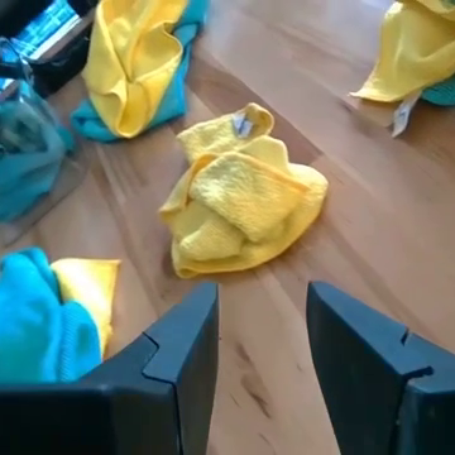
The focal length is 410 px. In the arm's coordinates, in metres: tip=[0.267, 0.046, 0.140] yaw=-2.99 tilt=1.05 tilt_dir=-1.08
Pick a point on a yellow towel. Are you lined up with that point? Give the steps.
Yellow towel: at (240, 209)
Where the gripper would land if lowered straight down: (390, 402)
Offset right in the picture: about -0.066 m
Offset up in the picture: about 0.124 m
Picture right, in the arm's axes = (cos(yaw), sin(yaw)) = (cos(-2.99), sin(-2.99)) = (-0.989, -0.151)
Picture up, in the arm's axes = (-sin(yaw), cos(yaw)) = (0.151, -0.989)
Move = offset right * picture right + offset up * picture up = -0.066 * (-0.989, -0.151) + 0.124 * (0.151, -0.989) = (0.084, -0.113) m
New position = tip + move = (0.267, 0.046) + (0.084, -0.113) = (0.351, -0.067) m
Length of the move = sqrt(0.084^2 + (-0.113)^2) = 0.141 m
Lined up (within 0.02 m)? 0.141 >= 0.02, so no
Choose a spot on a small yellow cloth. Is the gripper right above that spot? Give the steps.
Small yellow cloth: at (86, 276)
Where the gripper would land if lowered straight down: (390, 402)
Offset right in the picture: about -0.226 m
Offset up in the picture: about 0.119 m
Picture right, in the arm's axes = (cos(yaw), sin(yaw)) = (cos(-2.99), sin(-2.99)) = (-0.989, -0.151)
Picture up, in the arm's axes = (-sin(yaw), cos(yaw)) = (0.151, -0.989)
Move = offset right * picture right + offset up * picture up = -0.226 * (-0.989, -0.151) + 0.119 * (0.151, -0.989) = (0.241, -0.084) m
New position = tip + move = (0.267, 0.046) + (0.241, -0.084) = (0.508, -0.038) m
Length of the move = sqrt(0.241^2 + (-0.084)^2) = 0.255 m
Lined up (within 0.02 m)? 0.255 >= 0.02, so no
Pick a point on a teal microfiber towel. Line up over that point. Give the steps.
Teal microfiber towel: at (29, 343)
Where the gripper would land if lowered straight down: (390, 402)
Offset right in the picture: about -0.234 m
Offset up in the picture: about 0.053 m
Picture right, in the arm's axes = (cos(yaw), sin(yaw)) = (cos(-2.99), sin(-2.99)) = (-0.989, -0.151)
Picture up, in the arm's axes = (-sin(yaw), cos(yaw)) = (0.151, -0.989)
Move = offset right * picture right + offset up * picture up = -0.234 * (-0.989, -0.151) + 0.053 * (0.151, -0.989) = (0.239, -0.017) m
New position = tip + move = (0.267, 0.046) + (0.239, -0.017) = (0.506, 0.029) m
Length of the move = sqrt(0.239^2 + (-0.017)^2) = 0.240 m
Already lined up (within 0.02 m)? 0.240 >= 0.02, so no
